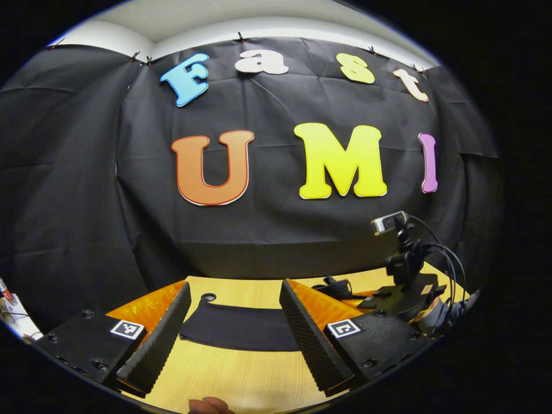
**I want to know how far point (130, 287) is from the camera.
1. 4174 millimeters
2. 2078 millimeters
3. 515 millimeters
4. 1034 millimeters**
3

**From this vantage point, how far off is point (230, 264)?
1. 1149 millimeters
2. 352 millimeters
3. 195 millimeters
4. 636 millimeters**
4

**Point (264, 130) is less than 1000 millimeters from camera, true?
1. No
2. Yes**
2

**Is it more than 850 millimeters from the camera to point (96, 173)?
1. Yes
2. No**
2

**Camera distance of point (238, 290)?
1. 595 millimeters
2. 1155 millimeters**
1

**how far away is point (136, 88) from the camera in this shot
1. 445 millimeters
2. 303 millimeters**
1

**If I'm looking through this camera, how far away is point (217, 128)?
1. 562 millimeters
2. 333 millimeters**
1

